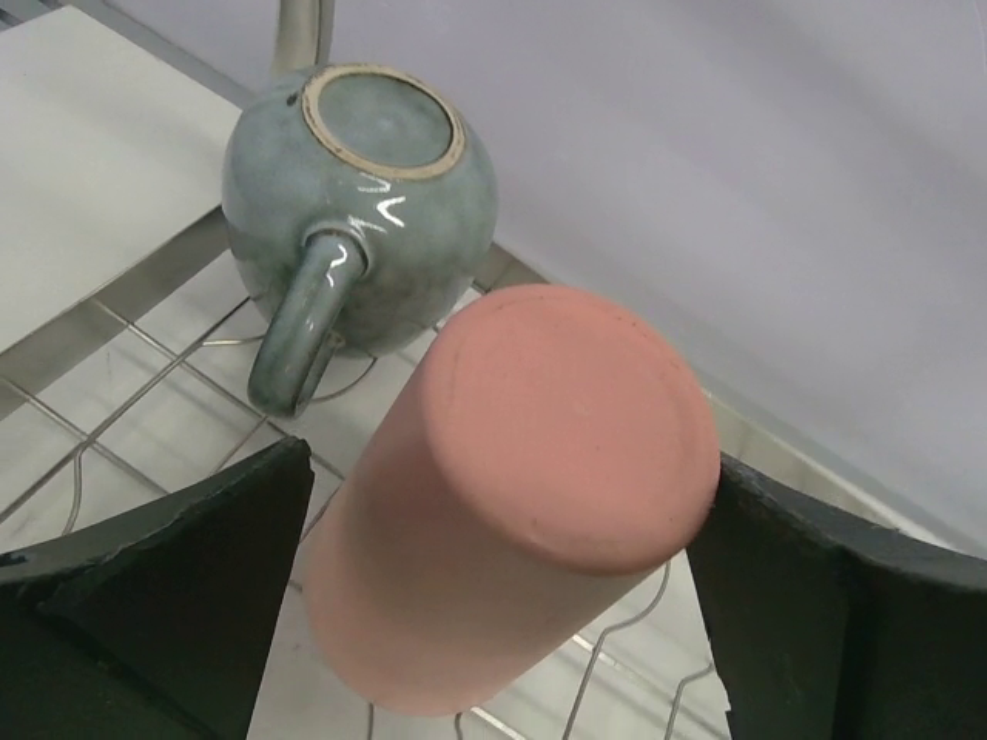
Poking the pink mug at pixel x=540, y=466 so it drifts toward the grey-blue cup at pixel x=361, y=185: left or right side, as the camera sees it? right
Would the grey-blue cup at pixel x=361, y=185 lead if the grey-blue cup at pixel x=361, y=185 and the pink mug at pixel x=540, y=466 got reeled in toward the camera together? no
